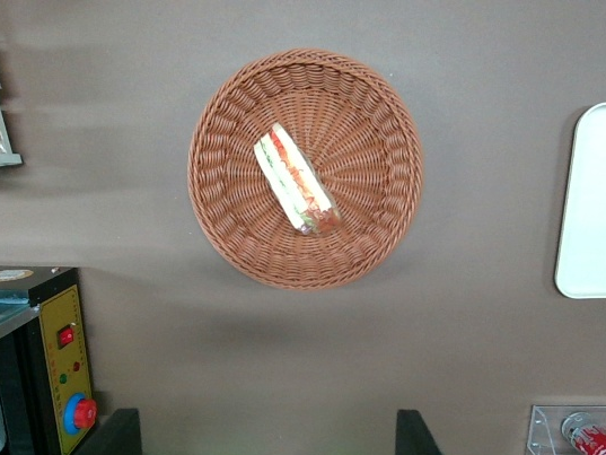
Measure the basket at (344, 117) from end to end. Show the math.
Real span ≈ 29.2 cm
Edges: (305, 49), (305, 289)
Span in pixels = 289 - 49 = 240 px
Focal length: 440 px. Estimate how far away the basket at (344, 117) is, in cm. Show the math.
Distance = focal length · real span / span in pixels = 440 · 29.2 / 240 = 53.5 cm
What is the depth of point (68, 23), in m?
0.552
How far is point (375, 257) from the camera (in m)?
0.571
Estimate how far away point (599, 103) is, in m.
0.562
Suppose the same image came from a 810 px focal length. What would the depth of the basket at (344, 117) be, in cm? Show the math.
Distance = focal length · real span / span in pixels = 810 · 29.2 / 240 = 98.5 cm
